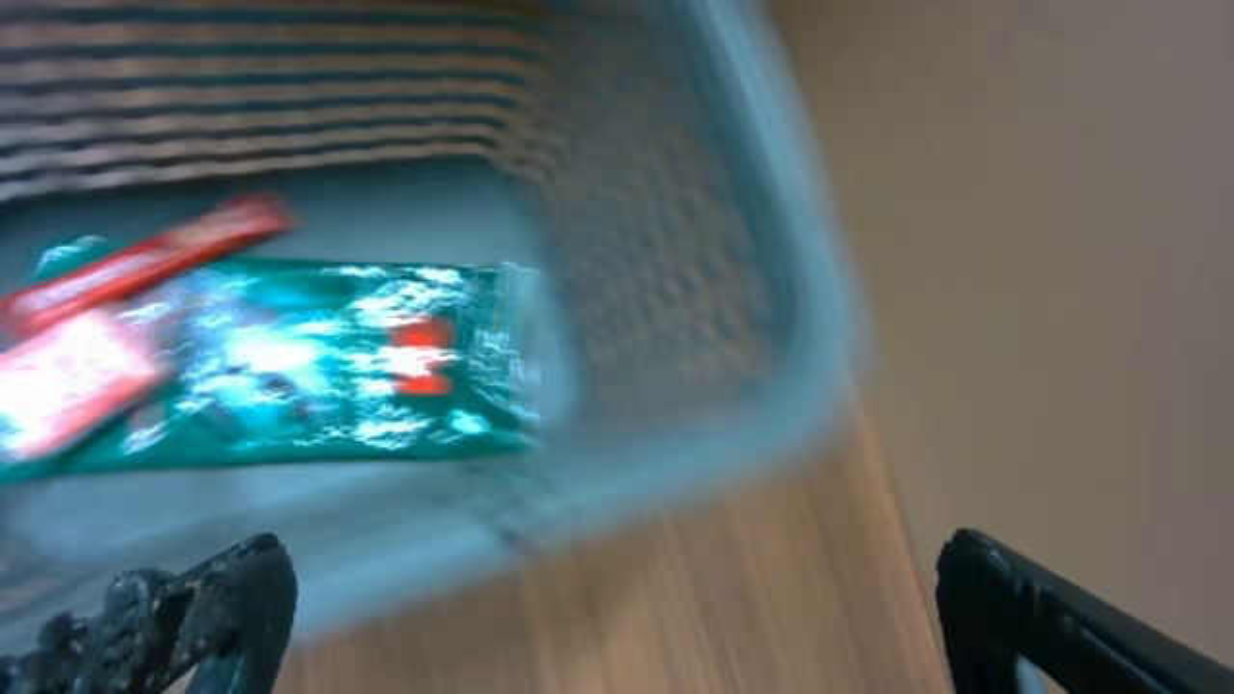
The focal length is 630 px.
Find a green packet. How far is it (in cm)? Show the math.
Pixel: (340, 359)
Opposite edges: (262, 259), (272, 461)
Apparent span = √((272 − 262)² + (461 − 259)²) = 202 px
Physical span ≈ 13.6 cm
Distance = focal length × physical span ÷ apparent span = 630 × 13.6 ÷ 202 = 42.4 cm
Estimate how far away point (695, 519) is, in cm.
54.2
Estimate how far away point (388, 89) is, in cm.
39.3
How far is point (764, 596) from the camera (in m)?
0.549
